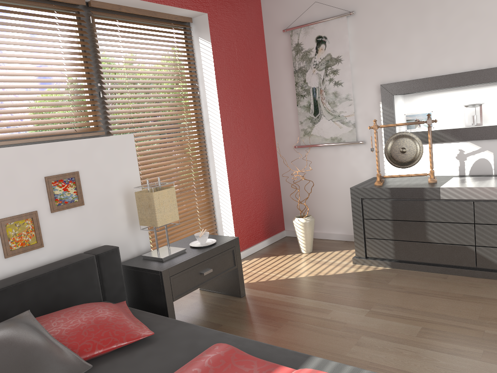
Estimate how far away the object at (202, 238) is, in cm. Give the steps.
Endpoints: (194, 235), (209, 235)
True size: about 9.9 cm
Apparent size = 209 - 194 = 15 px
Focal length: about 430 px
Distance = focal length * true size / apparent size = 430 * 9.9 / 15 = 283.8 cm
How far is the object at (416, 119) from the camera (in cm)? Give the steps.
Endpoints: (405, 118), (427, 118)
True size: about 18.0 cm
Apparent size = 427 - 405 = 22 px
Distance = focal length * true size / apparent size = 430 * 18.0 / 22 = 351.8 cm
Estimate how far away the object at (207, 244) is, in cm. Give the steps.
Endpoints: (189, 245), (216, 241)
True size: about 18.3 cm
Apparent size = sqrt((216 - 189)^2 + (245 - 241)^2) = 27 px
Distance = focal length * true size / apparent size = 430 * 18.3 / 27 = 291.4 cm
